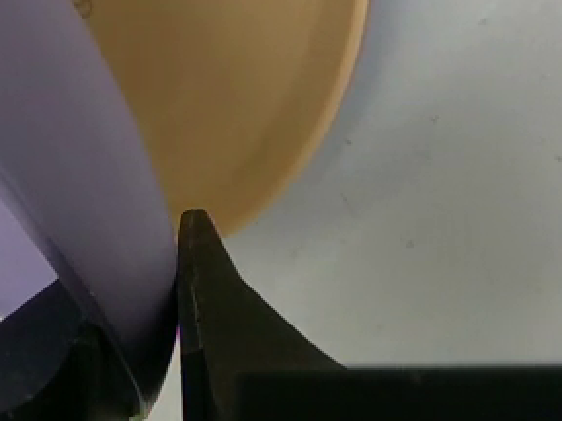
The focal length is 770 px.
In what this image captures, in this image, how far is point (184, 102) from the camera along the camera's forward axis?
0.247 meters

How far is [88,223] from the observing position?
0.092 meters

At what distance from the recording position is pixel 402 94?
24.6 cm

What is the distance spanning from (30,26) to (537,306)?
220 millimetres

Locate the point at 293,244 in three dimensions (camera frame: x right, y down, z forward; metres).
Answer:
(0.004, 0.012, 0.278)

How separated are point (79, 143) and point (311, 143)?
0.417 feet

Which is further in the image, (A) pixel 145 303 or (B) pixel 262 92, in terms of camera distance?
(B) pixel 262 92

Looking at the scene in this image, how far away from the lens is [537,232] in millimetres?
256

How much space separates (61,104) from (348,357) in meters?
0.042

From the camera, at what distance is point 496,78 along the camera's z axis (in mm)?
237

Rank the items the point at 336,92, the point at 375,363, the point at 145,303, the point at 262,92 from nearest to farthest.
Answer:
the point at 375,363 → the point at 145,303 → the point at 336,92 → the point at 262,92

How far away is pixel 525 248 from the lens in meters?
0.259

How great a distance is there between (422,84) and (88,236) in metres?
0.170

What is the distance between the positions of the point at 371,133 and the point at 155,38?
76 mm

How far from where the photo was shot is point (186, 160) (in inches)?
10.01

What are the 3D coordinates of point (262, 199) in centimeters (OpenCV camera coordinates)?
(-0.6, -0.3, 22.3)

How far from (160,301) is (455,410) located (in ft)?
0.271

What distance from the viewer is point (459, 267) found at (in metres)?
0.267

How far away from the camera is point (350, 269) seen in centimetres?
27.7

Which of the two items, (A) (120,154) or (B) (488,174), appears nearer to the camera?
(A) (120,154)

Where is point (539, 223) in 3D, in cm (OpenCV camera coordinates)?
(8.0, 0.3, 25.4)

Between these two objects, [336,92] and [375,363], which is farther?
[336,92]

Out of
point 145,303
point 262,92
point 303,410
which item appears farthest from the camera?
point 262,92
